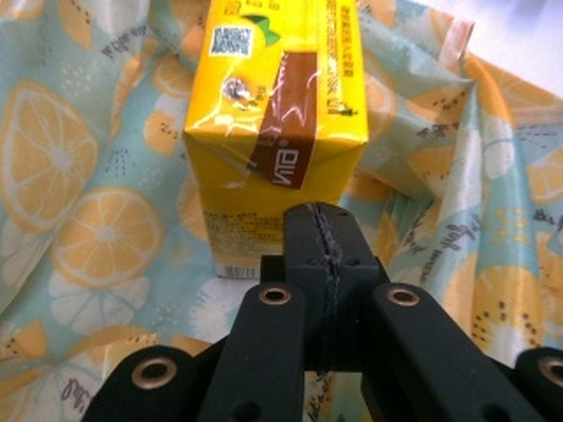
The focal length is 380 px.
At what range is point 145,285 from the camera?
17.1 centimetres

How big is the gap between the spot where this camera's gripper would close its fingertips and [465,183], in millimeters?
51

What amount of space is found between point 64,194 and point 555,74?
0.981ft

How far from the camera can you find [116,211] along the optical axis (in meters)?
0.181

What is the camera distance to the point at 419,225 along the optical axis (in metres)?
0.174

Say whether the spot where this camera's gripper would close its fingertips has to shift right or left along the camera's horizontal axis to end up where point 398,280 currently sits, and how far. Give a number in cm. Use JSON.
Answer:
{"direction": "right", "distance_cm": 3.4}

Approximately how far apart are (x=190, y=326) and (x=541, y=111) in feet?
0.546

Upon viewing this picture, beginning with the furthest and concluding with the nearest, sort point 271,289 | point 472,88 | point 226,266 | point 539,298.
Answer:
point 226,266 > point 472,88 > point 539,298 > point 271,289

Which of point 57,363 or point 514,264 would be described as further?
point 57,363

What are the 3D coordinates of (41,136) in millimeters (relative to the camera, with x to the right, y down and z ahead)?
(-73, -23, 116)

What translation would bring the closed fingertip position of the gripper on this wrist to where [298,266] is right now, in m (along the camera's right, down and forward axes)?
(-0.006, 0.004, -0.035)

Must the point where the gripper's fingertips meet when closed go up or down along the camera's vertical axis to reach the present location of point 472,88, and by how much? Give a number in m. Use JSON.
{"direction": "up", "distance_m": 0.052}

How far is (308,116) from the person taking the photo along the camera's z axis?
0.092 meters

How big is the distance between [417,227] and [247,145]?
11.2 centimetres

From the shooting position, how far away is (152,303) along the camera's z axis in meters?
0.168

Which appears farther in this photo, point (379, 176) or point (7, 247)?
point (379, 176)

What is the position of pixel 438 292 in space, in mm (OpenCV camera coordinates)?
(42, 22, 103)

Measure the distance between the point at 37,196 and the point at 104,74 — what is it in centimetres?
5.7

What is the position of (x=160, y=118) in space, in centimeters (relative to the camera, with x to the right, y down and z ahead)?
(-6.4, -4.9, 20.4)

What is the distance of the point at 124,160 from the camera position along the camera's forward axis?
0.193 meters

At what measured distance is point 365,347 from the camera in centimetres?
7.8

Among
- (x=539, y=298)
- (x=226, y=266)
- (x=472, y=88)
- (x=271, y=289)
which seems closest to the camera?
(x=271, y=289)

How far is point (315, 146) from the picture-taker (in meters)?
0.100

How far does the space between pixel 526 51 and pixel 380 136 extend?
0.176 metres

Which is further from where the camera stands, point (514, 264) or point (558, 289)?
point (558, 289)

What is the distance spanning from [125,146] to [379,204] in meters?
0.134

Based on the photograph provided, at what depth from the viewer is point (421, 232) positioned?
168 mm
